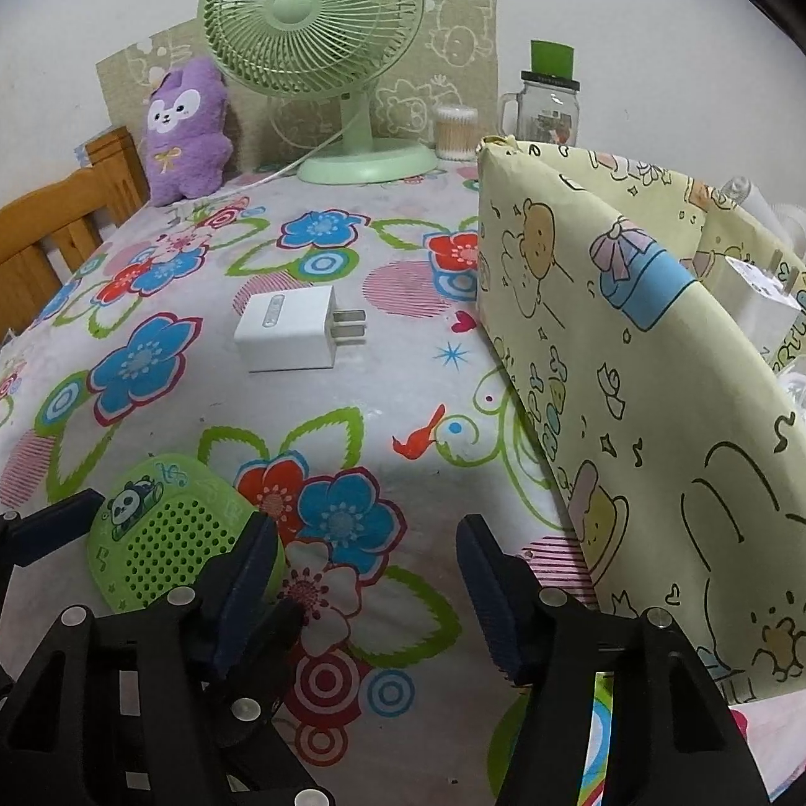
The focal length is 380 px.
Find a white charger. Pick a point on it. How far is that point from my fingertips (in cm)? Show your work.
Where the fingertips would meet: pixel (369, 529), depth ≈ 12.9 cm
White charger: pixel (288, 328), depth ≈ 16.8 cm
Forward = object depth - fingertip depth = 16.8 - 12.9 = 3.9 cm
Right of the fingertips ≈ -3.6 cm
Down from the fingertips ≈ -8.0 cm
Distance = sqrt(forward^2 + right^2 + down^2) = sqrt(3.9^2 + (-3.6)^2 + (-8.0)^2) = 9.6 cm
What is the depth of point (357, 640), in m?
0.110
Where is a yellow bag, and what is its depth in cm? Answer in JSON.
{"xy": [647, 371], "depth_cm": 6.7}
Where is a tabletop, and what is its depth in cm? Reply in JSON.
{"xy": [244, 397], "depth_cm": 17.7}
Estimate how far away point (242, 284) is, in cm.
23.9
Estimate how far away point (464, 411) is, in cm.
16.0
